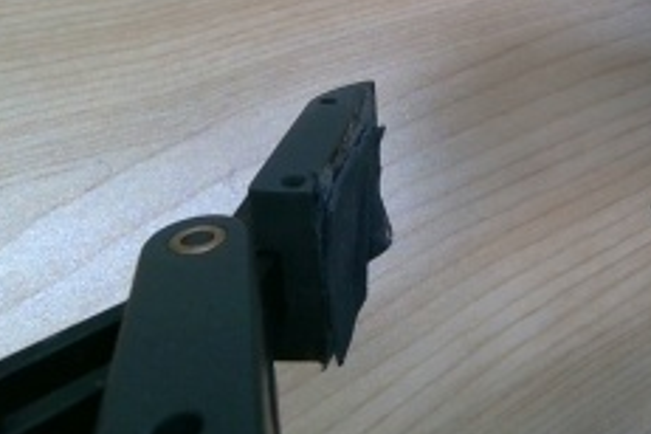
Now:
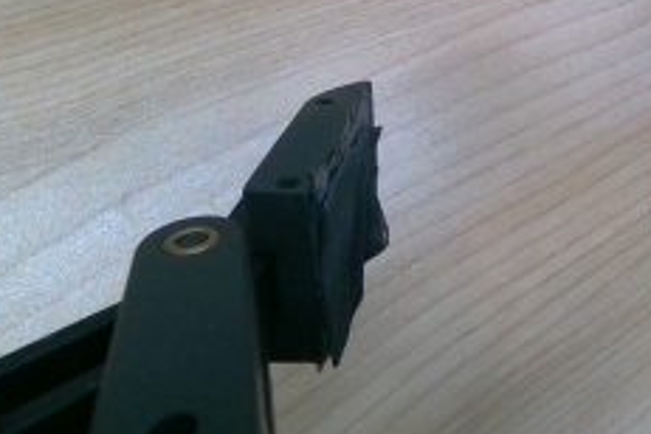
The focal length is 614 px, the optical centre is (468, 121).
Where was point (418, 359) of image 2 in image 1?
[484, 334]
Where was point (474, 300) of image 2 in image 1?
[535, 285]
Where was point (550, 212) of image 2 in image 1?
[606, 210]
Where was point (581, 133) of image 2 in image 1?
[635, 139]
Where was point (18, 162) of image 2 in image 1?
[143, 137]
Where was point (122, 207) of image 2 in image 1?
[229, 181]
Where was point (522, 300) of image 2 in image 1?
[579, 288]
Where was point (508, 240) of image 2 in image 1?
[567, 233]
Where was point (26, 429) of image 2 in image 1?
on the gripper
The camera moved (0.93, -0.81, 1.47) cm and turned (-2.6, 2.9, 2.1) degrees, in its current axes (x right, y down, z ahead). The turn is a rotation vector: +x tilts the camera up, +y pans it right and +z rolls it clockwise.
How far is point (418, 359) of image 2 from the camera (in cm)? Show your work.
In image 1: (484, 334)
Lens distortion: small
With the camera's turn undone = (484, 334) rotated by (2.6, -2.9, -2.1) degrees = (460, 303)
Parallax in y = 303 - 359 = -56 px
Pixels from centre = 303 - 121 = 182 px
Depth = (focal length × move down - pixels from centre × move ahead) / parallax = (614 × (-0.81) - 182 × 1.47) / (-56) = (-497.34 - 267.54) / (-56) = -764.88 / (-56) = 13.7 cm
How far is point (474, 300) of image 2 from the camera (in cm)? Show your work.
In image 1: (535, 285)
Lens distortion: small
With the camera's turn undone = (535, 285) rotated by (2.6, -2.9, -2.1) degrees = (509, 253)
Parallax in y = 253 - 300 = -47 px
Pixels from centre = 253 - 121 = 132 px
Depth = (focal length × move down - pixels from centre × move ahead) / parallax = (614 × (-0.81) - 132 × 1.47) / (-47) = (-497.34 - 194.04) / (-47) = -691.38 / (-47) = 14.7 cm
